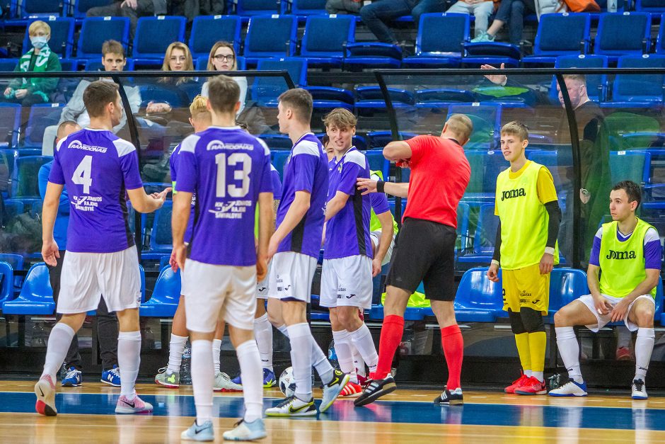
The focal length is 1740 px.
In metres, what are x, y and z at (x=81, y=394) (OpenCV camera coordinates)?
(-1.87, 1.28, 12.93)

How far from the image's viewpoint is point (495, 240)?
1530 cm

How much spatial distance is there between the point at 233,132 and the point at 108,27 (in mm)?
16962

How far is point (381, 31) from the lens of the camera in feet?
77.6

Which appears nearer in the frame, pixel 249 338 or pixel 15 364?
pixel 249 338

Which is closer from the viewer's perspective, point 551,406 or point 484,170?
point 551,406

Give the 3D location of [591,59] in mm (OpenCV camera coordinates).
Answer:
(2893, -1813, 19437)

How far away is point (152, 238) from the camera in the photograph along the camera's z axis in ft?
52.2

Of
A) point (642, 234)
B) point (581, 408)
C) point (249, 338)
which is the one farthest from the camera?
point (642, 234)

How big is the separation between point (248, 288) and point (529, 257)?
5.93m

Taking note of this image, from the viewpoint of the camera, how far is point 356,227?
13.0 m

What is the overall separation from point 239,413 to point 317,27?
43.7 ft

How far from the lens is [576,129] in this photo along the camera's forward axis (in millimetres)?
14898

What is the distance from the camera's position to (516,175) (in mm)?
14586

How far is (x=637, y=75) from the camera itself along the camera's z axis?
1441cm

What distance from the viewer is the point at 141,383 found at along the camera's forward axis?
14930 mm

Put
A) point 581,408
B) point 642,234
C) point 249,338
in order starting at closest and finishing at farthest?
point 249,338 < point 581,408 < point 642,234

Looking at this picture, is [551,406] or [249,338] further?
[551,406]

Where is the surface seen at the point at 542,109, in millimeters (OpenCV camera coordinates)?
(1802, -963, 14875)

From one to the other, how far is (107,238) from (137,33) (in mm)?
14492

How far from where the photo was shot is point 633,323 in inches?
560

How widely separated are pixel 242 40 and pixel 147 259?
382 inches

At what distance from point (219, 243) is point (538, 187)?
620 centimetres
